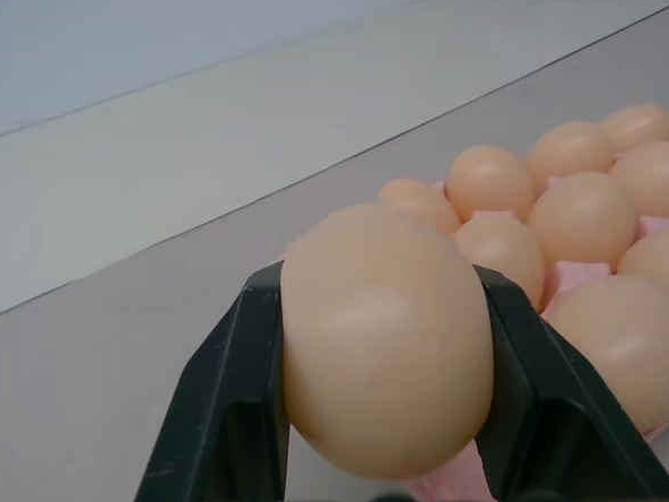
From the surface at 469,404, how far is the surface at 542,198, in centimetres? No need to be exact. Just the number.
14

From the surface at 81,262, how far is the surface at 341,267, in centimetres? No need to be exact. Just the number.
24

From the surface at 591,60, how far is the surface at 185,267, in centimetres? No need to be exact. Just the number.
41

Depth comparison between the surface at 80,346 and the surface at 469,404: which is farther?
surface at 80,346

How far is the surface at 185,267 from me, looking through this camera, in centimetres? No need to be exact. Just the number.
24

